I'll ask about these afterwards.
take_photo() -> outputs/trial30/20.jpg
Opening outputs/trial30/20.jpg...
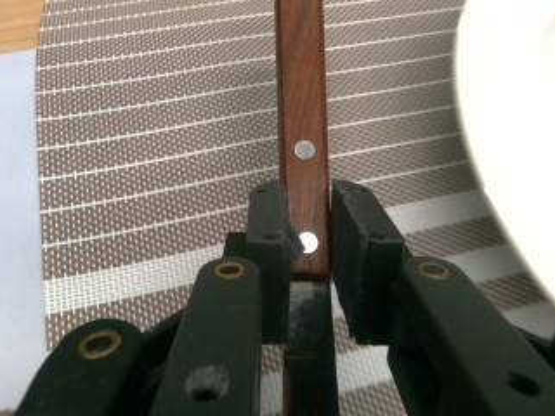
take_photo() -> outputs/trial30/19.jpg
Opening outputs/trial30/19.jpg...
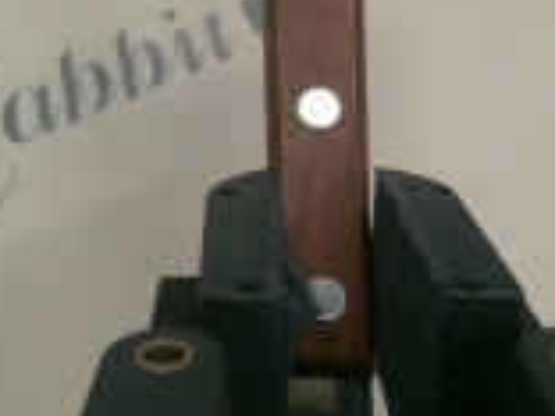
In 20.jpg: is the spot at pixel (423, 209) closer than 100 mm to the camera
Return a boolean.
False

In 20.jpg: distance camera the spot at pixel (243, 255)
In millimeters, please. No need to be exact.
86

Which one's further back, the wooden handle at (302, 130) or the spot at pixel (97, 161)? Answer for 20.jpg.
spot at pixel (97, 161)

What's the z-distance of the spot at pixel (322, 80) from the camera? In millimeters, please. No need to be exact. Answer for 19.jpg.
102

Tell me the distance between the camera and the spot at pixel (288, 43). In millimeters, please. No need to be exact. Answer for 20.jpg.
111

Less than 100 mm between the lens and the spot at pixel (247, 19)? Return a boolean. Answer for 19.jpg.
False

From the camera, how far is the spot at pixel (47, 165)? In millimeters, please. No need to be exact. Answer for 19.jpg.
148

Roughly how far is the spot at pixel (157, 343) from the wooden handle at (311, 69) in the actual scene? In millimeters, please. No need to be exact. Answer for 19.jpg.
45

